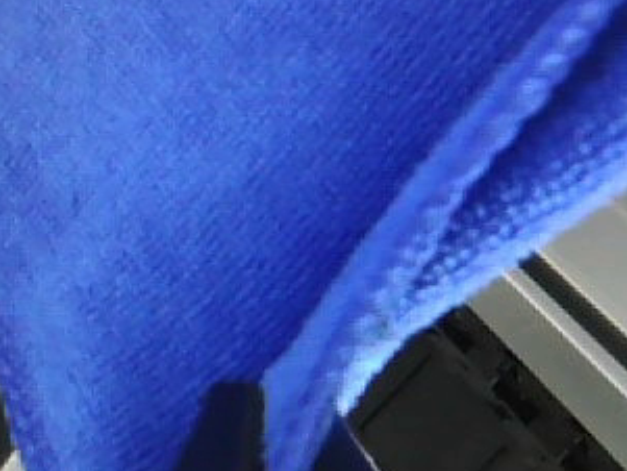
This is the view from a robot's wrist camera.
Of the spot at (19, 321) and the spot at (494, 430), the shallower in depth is the spot at (19, 321).
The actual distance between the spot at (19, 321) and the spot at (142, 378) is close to 21 mm.
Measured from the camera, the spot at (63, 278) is 138 mm away.
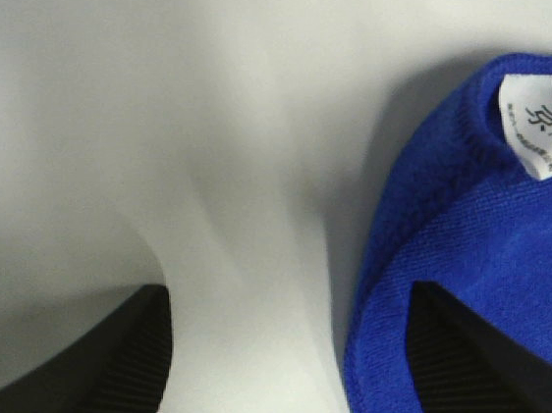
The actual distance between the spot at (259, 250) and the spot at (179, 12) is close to 61 mm.
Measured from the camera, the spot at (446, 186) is 101 mm away.
